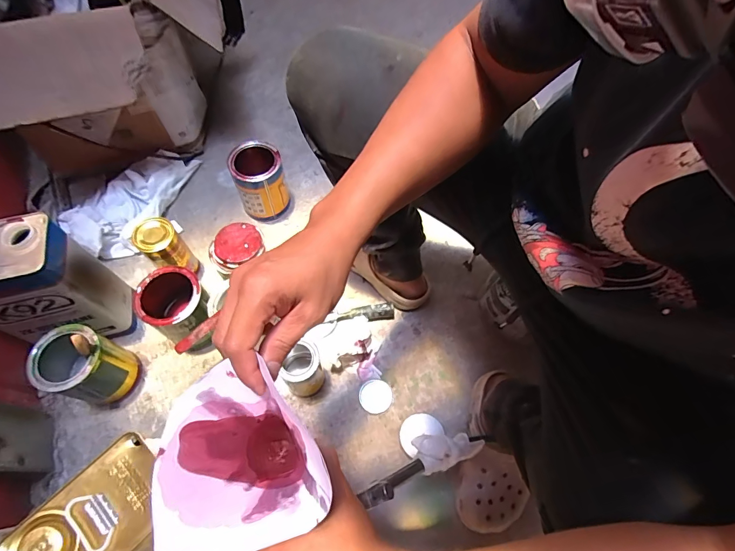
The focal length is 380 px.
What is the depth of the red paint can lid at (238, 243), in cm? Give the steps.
Edge pixels: (214, 255), (259, 231)
Real size ≈ 9.4 cm
Size in the image = sqrt((259 - 214)^2 + (255 - 231)^2) = 51 px
Distance from the camera = focal length * real size / size in the image = 380 * 9.4 / 51 = 70.0 cm
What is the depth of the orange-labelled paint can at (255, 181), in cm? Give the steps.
Edge pixels: (247, 141), (274, 220)
Real size ≈ 17.8 cm
Size in the image = sqrt((274 - 247)^2 + (220 - 141)^2) = 83 px
Distance from the camera = focal length * real size / size in the image = 380 * 17.8 / 83 = 81.5 cm
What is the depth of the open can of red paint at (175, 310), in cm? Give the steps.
Edge pixels: (147, 276), (195, 329)
Real size ≈ 12.9 cm
Size in the image = sqrt((195 - 147)^2 + (329 - 276)^2) = 72 px
Distance from the camera = focal length * real size / size in the image = 380 * 12.9 / 72 = 68.1 cm
